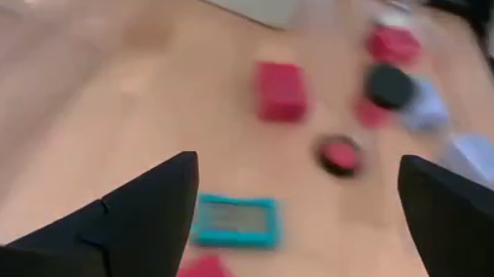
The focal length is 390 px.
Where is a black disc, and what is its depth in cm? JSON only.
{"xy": [390, 86], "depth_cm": 29.1}
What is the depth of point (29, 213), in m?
0.259
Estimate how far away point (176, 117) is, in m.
0.348
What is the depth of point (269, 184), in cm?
32.4
